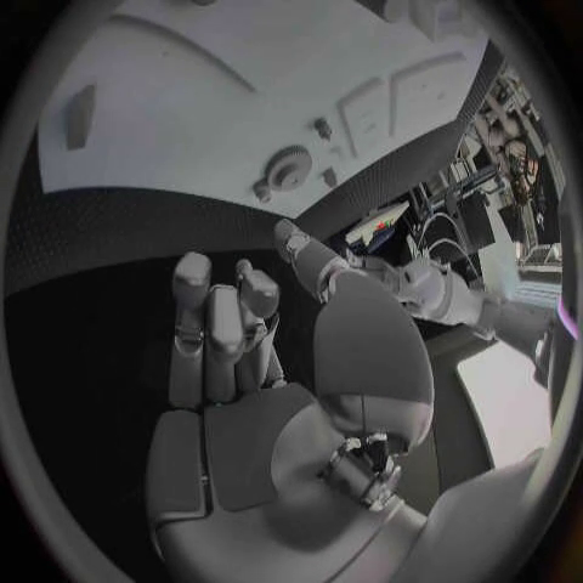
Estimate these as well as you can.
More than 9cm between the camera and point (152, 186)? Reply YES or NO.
YES
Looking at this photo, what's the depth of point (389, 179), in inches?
roughly 13.4in
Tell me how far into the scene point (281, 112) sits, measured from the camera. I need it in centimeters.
roughly 11.1cm
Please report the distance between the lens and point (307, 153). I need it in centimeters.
roughly 16.3cm
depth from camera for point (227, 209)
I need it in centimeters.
roughly 22.0cm
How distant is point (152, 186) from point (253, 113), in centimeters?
roughly 10.7cm
